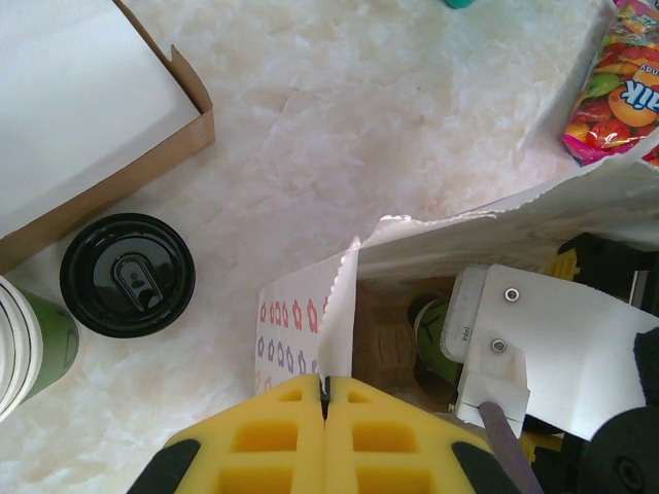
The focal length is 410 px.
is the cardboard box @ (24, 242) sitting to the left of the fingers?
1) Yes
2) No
1
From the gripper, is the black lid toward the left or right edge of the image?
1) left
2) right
1
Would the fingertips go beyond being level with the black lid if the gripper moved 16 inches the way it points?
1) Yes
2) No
1
